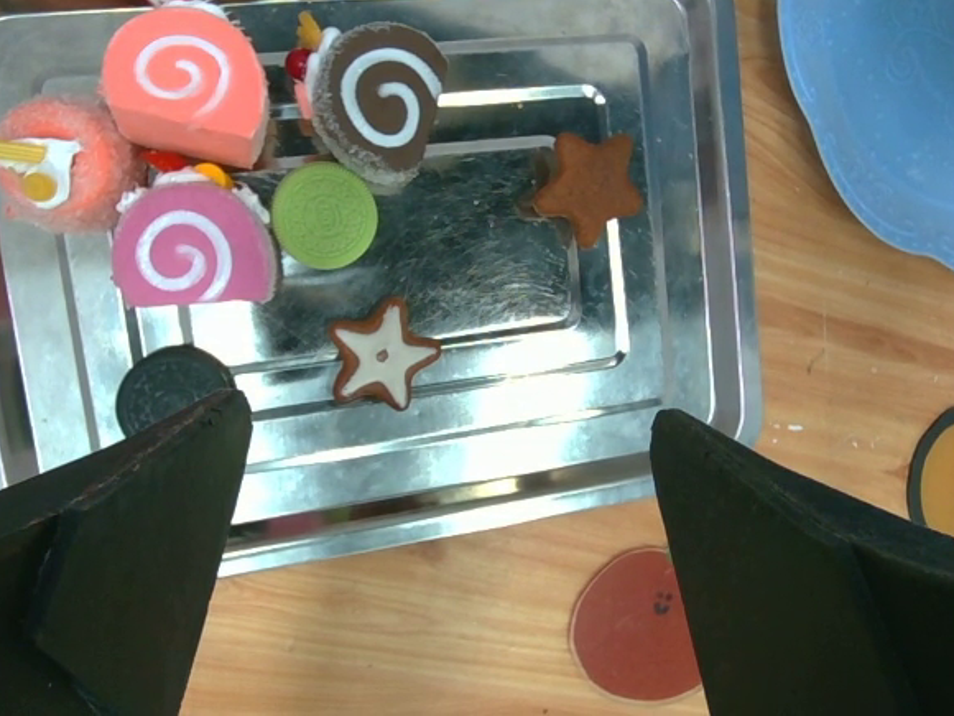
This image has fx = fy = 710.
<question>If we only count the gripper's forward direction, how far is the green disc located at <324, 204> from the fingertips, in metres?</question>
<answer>0.149 m</answer>
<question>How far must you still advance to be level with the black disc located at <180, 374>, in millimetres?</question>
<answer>88 mm</answer>
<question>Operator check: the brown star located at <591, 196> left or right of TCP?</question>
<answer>Right</answer>
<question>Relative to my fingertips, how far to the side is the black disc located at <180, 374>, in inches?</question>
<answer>Left: 4.4 in</answer>
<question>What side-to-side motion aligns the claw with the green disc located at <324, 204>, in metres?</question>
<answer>Left: 0.056 m</answer>
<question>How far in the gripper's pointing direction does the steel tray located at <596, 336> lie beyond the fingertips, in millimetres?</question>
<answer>135 mm</answer>
